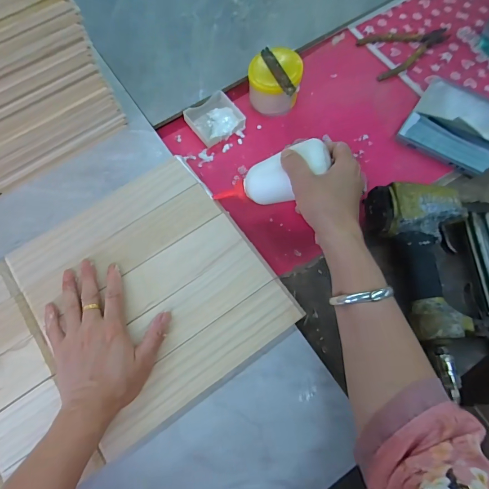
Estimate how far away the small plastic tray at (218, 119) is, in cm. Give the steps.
Edge pixels: (194, 132), (237, 107)
True size across the view: about 8.0 cm
Size in pixels = sqrt((237 - 194)^2 + (132 - 107)^2) = 50 px
Focal length: about 340 px
Distance = focal length * true size / size in pixels = 340 * 8.0 / 50 = 54.4 cm
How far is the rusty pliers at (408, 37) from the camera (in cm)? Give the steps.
Edge pixels: (356, 44), (448, 35)
True size across the view: about 15.7 cm
Size in pixels = sqrt((448 - 356)^2 + (44 - 35)^2) = 92 px
Distance = focal length * true size / size in pixels = 340 * 15.7 / 92 = 58.0 cm
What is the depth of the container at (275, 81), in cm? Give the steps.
Edge pixels: (277, 46), (277, 115)
True size across the view: about 10.6 cm
Size in pixels = 115 - 46 = 69 px
Distance = focal length * true size / size in pixels = 340 * 10.6 / 69 = 52.2 cm
